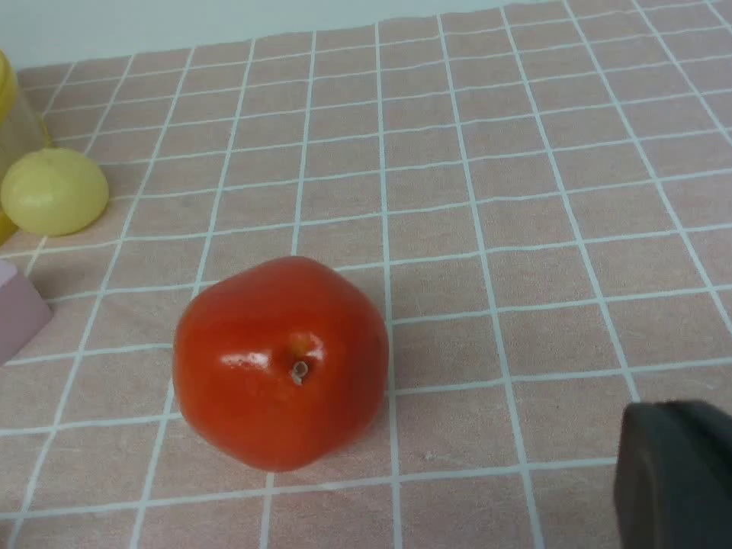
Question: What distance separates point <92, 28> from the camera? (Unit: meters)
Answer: Approx. 0.541 meters

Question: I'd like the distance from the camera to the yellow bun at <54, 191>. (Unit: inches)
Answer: Approx. 14.7 inches

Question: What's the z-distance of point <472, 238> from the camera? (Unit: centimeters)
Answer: Approx. 34.4 centimeters

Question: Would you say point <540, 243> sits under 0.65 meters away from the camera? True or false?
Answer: True

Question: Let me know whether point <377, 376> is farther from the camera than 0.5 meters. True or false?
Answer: False

